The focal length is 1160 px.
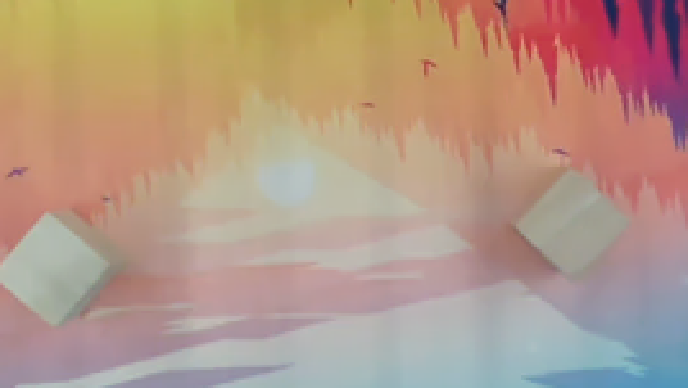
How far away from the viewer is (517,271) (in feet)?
1.469

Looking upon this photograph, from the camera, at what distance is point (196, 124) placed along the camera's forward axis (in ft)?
1.468

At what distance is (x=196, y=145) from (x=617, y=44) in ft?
0.548

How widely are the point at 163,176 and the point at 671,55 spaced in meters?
0.202

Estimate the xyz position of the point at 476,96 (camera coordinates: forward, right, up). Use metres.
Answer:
(0.445, 0.051, 0.038)

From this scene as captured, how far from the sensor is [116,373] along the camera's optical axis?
1.483 feet

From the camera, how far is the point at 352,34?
1.460ft

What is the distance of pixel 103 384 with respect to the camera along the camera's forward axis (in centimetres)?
45.2

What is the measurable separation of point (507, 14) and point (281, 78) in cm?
9.1

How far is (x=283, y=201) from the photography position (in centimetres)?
44.8

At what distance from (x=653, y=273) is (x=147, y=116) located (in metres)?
0.205

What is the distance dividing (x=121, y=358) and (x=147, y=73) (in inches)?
4.34

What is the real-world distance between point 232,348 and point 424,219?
0.090 meters

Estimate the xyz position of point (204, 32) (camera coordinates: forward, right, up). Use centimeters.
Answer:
(44.6, -5.4, 6.2)

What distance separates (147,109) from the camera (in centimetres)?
44.7

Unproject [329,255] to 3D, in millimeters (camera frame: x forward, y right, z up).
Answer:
(449, -5, -24)

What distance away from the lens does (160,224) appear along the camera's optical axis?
17.69 inches

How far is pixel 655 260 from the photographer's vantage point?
0.447 meters
